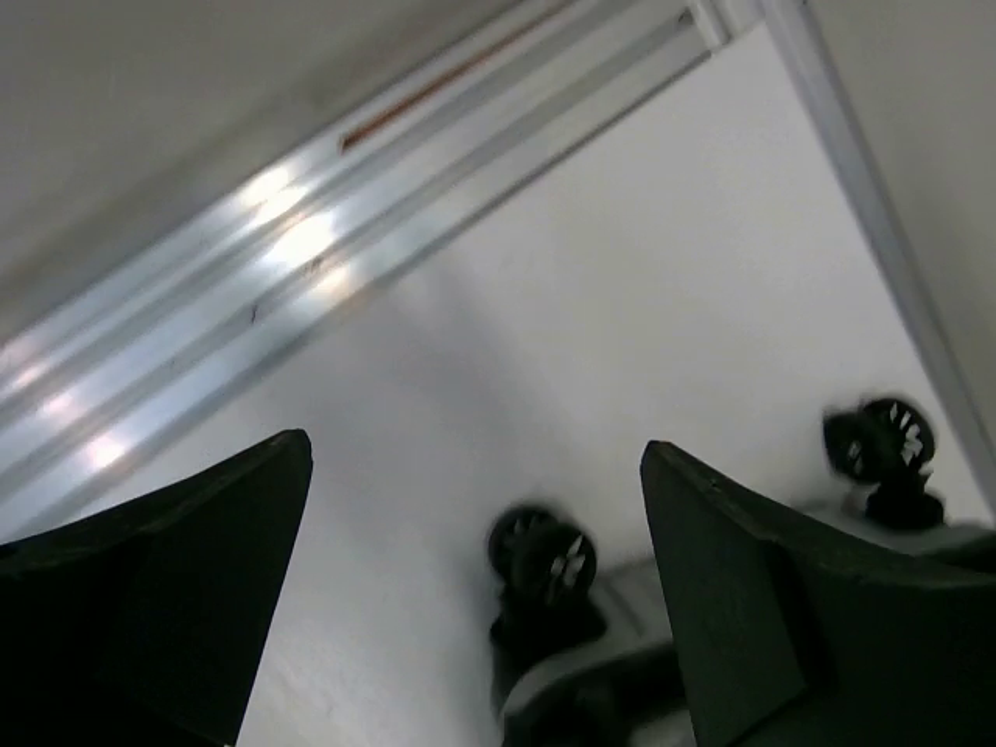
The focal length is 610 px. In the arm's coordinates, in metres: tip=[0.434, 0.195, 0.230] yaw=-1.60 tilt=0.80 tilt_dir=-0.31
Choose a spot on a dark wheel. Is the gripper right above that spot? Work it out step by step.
Dark wheel: pixel (908, 424)
Where the gripper would land: (388, 362)
Error right in the image ≈ 0.337 m
Error up in the image ≈ -0.044 m
Image right, in the arm's axes = (cos(yaw), sin(yaw)) = (cos(-1.60), sin(-1.60)) = (-0.029, -1.000)
Image up, in the arm's axes = (-sin(yaw), cos(yaw)) = (1.000, -0.029)
Move = error right × image right + error up × image up = 0.337 × (-0.029, -1.000) + (-0.044) × (1.000, -0.029) = (-0.054, -0.336) m
Target = tip + move = (0.434, 0.195) + (-0.054, -0.336) = (0.380, -0.141) m
Length of the move = √((-0.054)² + (-0.336)²) = 0.340 m
Lined up (within 0.02 m)? 0.340 ≥ 0.02, so no
